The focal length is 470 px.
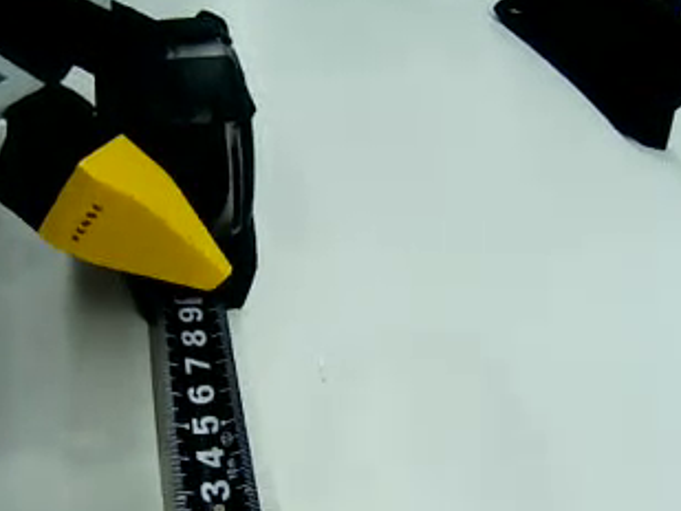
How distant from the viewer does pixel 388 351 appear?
16.3 centimetres

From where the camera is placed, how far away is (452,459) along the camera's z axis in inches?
5.62

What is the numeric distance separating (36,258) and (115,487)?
0.099 m

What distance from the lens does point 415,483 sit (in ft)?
0.442

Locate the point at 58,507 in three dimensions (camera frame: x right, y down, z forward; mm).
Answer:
(-80, 73, 103)

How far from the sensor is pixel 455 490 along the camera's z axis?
136mm

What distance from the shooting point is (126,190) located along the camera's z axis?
0.329 ft

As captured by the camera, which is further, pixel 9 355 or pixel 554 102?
pixel 554 102

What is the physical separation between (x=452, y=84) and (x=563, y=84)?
0.506 ft

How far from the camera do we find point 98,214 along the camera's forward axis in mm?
100

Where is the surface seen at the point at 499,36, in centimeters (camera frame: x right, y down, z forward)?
(17.2, -22.3, 42.2)

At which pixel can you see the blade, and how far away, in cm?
(203,421), 11.9 cm

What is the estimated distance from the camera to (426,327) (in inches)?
6.83

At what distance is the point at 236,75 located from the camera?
121mm

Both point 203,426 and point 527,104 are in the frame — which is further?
point 527,104

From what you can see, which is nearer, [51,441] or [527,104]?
[51,441]

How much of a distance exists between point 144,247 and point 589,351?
18.5cm

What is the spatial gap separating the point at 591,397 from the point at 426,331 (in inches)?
3.20
